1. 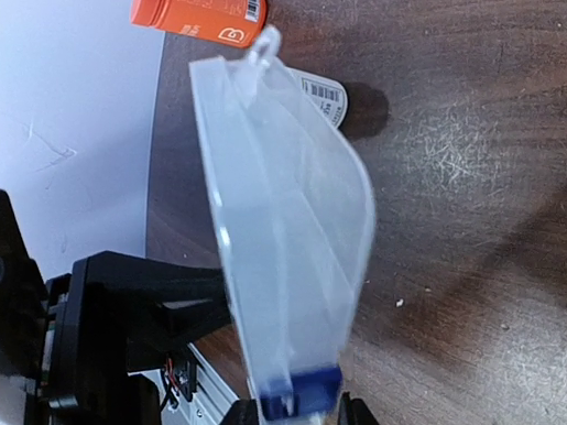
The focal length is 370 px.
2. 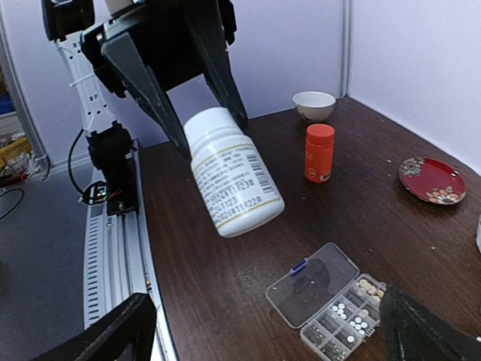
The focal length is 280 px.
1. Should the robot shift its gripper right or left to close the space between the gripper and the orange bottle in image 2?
right
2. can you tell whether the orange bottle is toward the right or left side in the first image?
left
